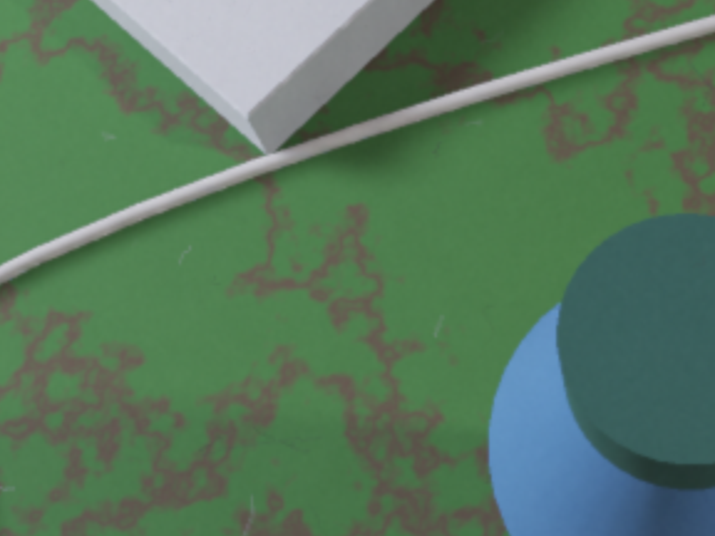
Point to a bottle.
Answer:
(681,408)

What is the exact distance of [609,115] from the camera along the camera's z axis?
0.35 metres

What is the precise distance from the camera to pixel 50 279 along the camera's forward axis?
0.36 meters

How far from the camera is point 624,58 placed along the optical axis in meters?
0.35

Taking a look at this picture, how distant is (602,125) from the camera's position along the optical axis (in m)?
0.35

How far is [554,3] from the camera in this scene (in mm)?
363
